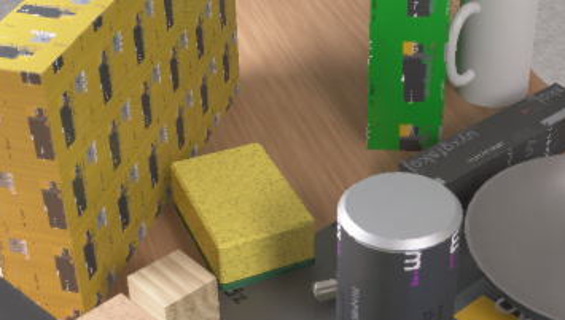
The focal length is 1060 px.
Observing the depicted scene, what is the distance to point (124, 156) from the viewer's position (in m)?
0.725

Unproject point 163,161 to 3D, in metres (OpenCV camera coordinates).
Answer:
(-0.086, 0.001, 0.792)

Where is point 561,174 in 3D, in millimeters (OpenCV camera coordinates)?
(207, 11, 771)

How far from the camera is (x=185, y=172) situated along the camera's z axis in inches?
30.47

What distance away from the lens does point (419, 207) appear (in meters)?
0.618

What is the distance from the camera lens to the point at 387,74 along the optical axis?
2.693 feet

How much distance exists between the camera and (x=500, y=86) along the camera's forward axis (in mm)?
901

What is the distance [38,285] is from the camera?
0.699 m

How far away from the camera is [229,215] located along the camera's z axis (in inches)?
28.78

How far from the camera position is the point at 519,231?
2.459 feet

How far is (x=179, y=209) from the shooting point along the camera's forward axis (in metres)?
0.796
